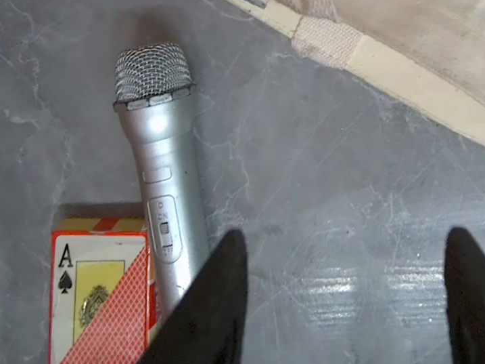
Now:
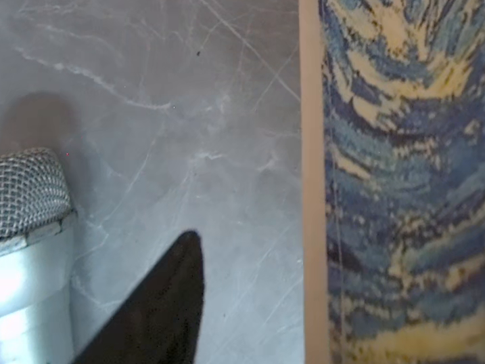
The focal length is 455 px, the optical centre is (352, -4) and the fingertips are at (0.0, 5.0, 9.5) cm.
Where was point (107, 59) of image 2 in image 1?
out of view
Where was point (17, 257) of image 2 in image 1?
[166, 106]
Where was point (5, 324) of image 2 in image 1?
[160, 145]
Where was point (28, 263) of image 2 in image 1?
[171, 111]
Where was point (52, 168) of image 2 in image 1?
[180, 55]
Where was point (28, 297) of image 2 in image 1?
[171, 132]
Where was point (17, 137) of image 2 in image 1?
[150, 34]
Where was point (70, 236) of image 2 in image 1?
[191, 101]
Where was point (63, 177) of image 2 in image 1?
[186, 61]
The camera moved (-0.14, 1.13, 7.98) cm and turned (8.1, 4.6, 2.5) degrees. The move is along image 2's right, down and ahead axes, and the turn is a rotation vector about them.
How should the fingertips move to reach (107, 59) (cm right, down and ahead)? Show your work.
In image 1: out of view, so can't triangulate
Estimated depth ~ 23.2 cm
Right of the camera ~ -12.4 cm
Down from the camera ~ 3.0 cm
From the fingertips = (right, down, depth) - fingertips = (-12.4, 3.0, 23.2) - (0.0, 5.0, 9.5) = (-12.4, -2.0, 13.7) cm
Between the fingers? no
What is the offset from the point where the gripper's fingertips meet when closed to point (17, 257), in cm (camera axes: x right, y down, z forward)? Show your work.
In image 1: (166, 106)
Lens distortion: small
With the camera's turn undone = (166, 106) rotated by (-8.1, -4.6, -2.5) degrees = (118, 192)
Disparity in x = 118 - 17 = 101 px
Pixels from centre = 118 - 352 = -234 px
Depth = (focal length * move right - pixels from centre * move ahead) / disparity = (455 * (-0.14) - (-234) * 7.98) / 101 = (-63.7 - (-1867.32)) / 101 = 1803.62 / 101 = 17.9 cm
Right of the camera ~ -13.2 cm
Down from the camera ~ 9.6 cm
From the fingertips = (right, down, depth) - fingertips = (-13.2, 9.6, 17.9) - (0.0, 5.0, 9.5) = (-13.2, 4.6, 8.4) cm
Between the fingers? no
